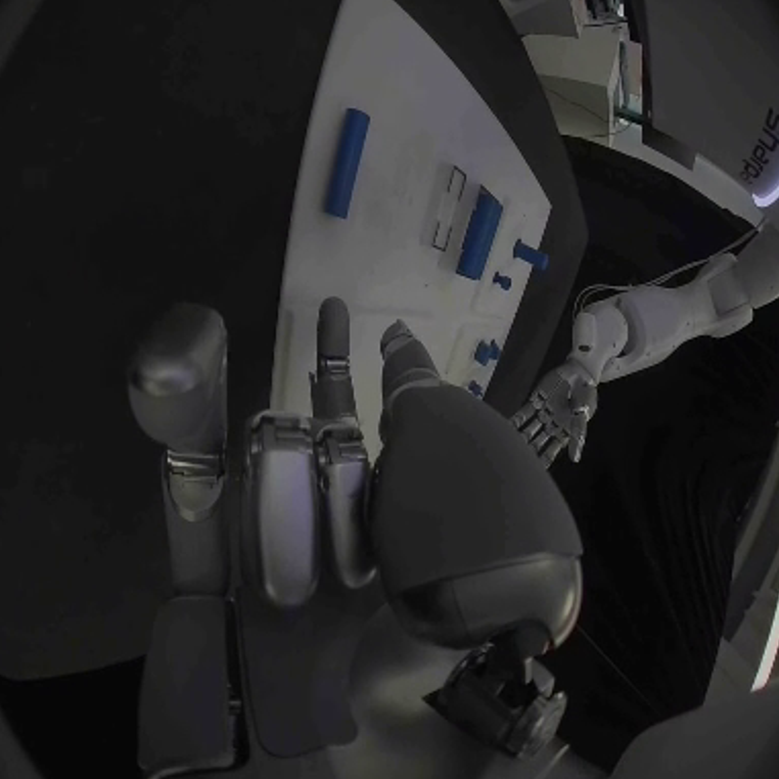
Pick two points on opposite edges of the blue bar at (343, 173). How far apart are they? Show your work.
Real span ≈ 5.2 cm
Edge pixels: (334, 216), (358, 111)
Span in the image = √((358 - 334)² + (216 - 111)²) = 108 px
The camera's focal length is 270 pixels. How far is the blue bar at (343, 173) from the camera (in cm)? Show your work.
Distance from the camera = focal length · real span / span in the image = 270 · 5.2 / 108 = 13.0 cm
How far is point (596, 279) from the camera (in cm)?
90.6
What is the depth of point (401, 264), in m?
0.211
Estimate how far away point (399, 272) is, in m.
0.213
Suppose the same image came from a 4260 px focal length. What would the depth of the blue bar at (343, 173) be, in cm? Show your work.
Distance from the camera = focal length · real span / span in the image = 4260 · 5.2 / 108 = 205.1 cm
